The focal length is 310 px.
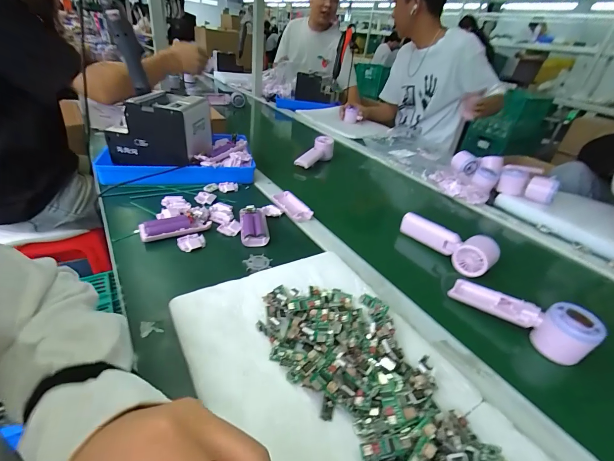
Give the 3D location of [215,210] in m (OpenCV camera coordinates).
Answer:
(-0.168, -0.036, 0.564)

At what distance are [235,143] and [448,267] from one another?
0.528m

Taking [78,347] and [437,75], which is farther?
[437,75]

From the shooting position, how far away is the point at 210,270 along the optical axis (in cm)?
46.0

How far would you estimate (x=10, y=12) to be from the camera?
63.2 cm

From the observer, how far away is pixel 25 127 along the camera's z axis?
0.704m

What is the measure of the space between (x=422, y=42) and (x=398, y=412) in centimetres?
144.2

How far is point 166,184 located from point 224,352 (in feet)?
1.422

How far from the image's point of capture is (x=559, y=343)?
369 mm

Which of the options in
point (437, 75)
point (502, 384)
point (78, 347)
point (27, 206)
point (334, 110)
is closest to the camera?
point (78, 347)

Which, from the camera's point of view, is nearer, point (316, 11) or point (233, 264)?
point (233, 264)

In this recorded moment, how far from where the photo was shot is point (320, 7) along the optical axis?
169.1cm

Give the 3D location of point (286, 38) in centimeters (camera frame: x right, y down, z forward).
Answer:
(-13.3, -127.5, 203.1)

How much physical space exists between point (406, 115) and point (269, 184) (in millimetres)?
953

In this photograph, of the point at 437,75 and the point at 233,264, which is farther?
the point at 437,75

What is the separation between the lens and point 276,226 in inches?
22.38

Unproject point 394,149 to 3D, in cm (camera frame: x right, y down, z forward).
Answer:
(29.1, -26.8, 101.9)

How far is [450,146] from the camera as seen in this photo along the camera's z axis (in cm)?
123.8

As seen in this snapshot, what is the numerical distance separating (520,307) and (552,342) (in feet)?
0.177

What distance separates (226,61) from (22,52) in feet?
5.119

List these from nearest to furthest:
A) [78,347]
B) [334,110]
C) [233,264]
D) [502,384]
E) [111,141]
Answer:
1. [78,347]
2. [502,384]
3. [233,264]
4. [111,141]
5. [334,110]

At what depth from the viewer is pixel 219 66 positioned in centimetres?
208.1

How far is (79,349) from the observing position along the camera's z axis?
242mm
